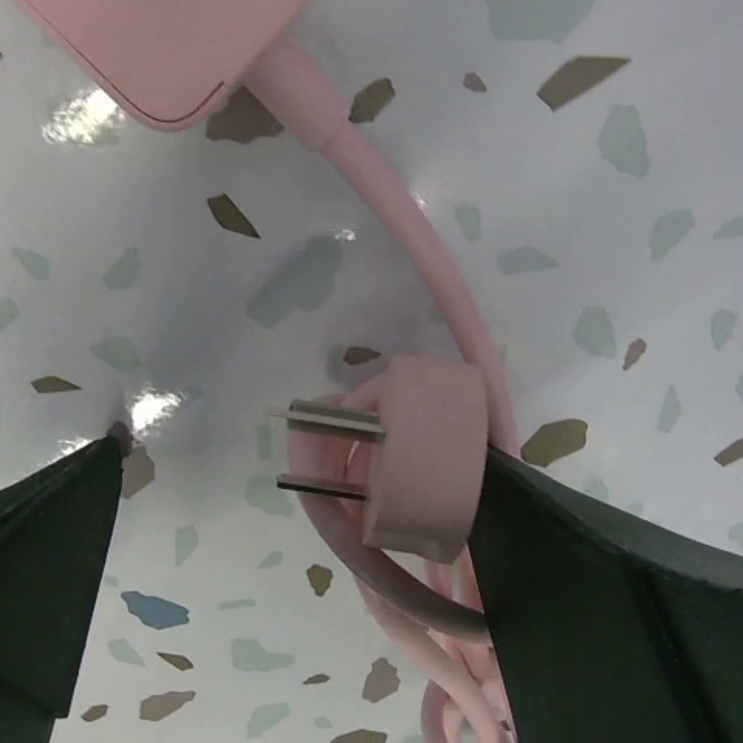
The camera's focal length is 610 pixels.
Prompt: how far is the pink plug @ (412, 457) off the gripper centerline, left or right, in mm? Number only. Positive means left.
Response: -23

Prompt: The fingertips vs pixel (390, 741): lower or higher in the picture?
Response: higher

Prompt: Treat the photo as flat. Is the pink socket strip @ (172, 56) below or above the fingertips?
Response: above

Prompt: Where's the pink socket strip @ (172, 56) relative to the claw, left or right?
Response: left

